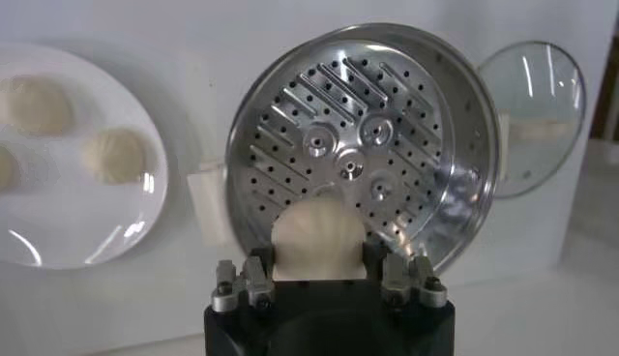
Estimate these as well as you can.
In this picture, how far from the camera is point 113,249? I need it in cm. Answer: About 49.6 centimeters
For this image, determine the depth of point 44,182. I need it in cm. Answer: About 46.1 centimeters
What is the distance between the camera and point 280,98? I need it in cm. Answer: About 35.4 centimeters
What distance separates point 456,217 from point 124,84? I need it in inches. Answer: About 19.0 inches
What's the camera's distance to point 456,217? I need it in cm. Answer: About 39.2 centimeters
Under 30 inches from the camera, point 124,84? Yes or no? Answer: Yes
